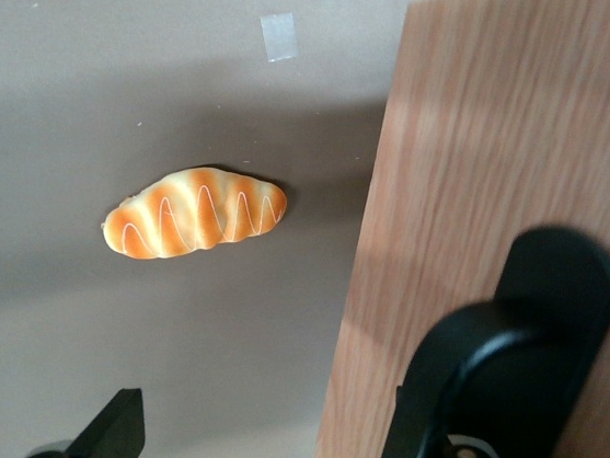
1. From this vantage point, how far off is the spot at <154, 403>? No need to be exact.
39 cm
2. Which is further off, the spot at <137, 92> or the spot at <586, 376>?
the spot at <137, 92>
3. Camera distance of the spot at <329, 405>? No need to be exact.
22 cm
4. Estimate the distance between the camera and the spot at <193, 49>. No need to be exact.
30 cm
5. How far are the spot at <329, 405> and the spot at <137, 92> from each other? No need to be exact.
24 cm
